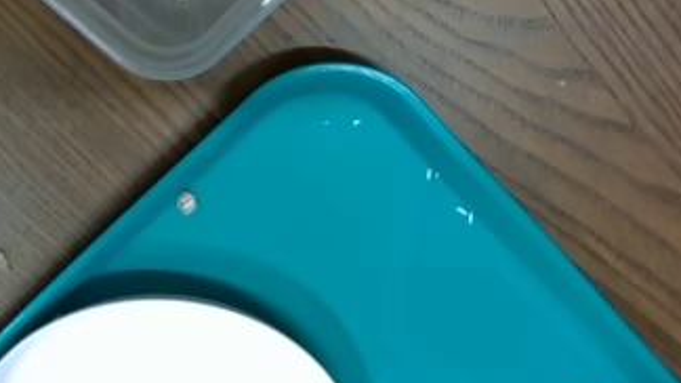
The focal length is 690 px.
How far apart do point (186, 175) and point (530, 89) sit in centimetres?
15.1

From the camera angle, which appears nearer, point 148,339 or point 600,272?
point 148,339

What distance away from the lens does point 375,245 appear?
314 mm

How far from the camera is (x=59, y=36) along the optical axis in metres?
0.261

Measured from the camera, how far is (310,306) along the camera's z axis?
32.0 centimetres

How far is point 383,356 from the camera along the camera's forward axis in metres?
0.336

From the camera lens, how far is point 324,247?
0.311 metres

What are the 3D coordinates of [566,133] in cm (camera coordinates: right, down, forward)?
(9.6, -2.5, 31.5)

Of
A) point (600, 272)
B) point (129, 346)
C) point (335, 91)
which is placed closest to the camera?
point (335, 91)

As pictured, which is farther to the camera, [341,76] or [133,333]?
[133,333]

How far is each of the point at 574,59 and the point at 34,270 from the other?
25.2cm

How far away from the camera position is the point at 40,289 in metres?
0.297

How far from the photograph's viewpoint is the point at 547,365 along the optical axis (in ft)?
1.160

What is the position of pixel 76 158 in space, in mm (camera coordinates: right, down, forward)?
(-113, -14, 279)

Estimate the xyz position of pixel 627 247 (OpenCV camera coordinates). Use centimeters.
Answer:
(13.0, 2.5, 34.1)

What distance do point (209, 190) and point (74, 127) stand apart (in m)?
0.063

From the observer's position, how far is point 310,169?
0.296 metres

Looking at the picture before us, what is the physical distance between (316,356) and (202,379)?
0.181 ft

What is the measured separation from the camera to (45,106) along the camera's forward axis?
0.269 meters

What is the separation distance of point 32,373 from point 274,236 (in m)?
0.129

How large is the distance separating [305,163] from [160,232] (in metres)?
0.071

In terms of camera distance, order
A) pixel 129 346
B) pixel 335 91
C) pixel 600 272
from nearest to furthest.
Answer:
1. pixel 335 91
2. pixel 129 346
3. pixel 600 272

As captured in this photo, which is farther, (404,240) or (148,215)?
(404,240)
